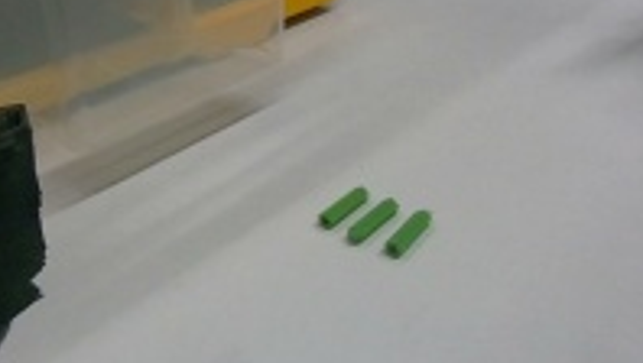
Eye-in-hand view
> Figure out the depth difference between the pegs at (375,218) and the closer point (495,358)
2 inches.
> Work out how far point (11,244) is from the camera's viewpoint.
3 inches.
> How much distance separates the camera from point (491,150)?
12 inches.
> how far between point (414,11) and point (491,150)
7 inches.
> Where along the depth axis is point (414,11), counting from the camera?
18 inches.
